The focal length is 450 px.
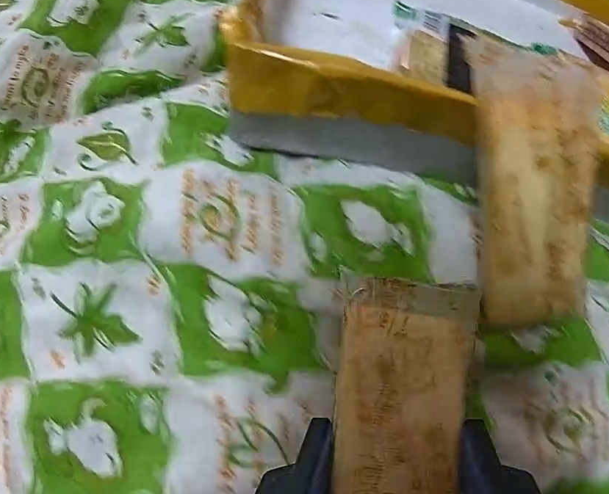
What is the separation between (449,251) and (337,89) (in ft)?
0.207

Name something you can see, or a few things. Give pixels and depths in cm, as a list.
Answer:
- tan wafer pack (399, 417): 10.2 cm
- green-patterned cloth (57, 248): 13.0 cm

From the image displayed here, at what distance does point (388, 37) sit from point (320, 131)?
0.300 feet

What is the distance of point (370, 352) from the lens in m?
0.111

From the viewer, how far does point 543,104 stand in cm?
10.7

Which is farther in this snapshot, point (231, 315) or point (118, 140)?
point (118, 140)

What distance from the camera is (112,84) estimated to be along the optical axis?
0.563 feet

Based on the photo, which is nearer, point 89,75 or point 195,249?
point 195,249

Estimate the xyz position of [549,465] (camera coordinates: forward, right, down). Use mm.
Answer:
(109, 72, 65)

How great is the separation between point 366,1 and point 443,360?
0.640 feet

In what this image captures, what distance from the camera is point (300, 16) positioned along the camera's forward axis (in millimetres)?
200

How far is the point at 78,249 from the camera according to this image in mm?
130

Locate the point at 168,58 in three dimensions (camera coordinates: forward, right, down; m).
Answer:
(0.174, -0.060, -0.080)

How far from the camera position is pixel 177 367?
12.0 cm

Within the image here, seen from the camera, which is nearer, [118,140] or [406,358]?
[406,358]

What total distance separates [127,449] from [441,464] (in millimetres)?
83

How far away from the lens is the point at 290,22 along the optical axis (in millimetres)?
196

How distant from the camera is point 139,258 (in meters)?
0.132
